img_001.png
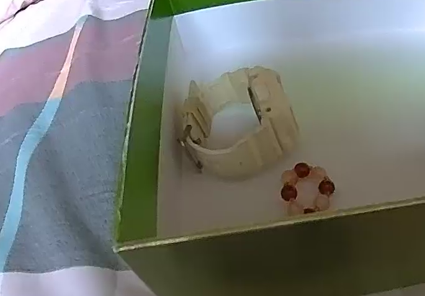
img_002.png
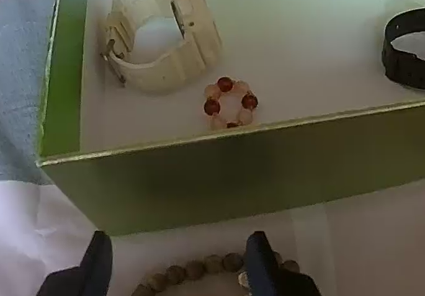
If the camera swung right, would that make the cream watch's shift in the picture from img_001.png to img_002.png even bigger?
yes
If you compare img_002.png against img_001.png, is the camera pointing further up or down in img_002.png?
down
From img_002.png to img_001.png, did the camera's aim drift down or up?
up
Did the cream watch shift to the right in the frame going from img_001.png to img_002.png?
no
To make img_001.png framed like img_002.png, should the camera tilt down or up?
down
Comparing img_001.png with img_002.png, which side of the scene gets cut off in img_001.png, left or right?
right
